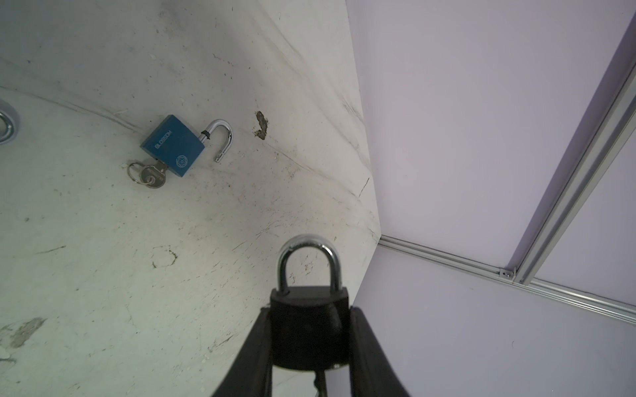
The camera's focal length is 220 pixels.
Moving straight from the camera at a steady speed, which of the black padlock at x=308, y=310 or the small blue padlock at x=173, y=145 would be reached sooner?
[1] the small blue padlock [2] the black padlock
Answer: [2]
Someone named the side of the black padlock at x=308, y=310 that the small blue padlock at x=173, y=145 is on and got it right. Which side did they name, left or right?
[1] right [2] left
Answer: [2]
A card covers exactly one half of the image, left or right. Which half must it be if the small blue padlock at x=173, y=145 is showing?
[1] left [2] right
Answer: [2]
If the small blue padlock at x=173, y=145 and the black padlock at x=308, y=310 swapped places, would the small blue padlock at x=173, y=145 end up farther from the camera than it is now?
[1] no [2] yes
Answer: [1]
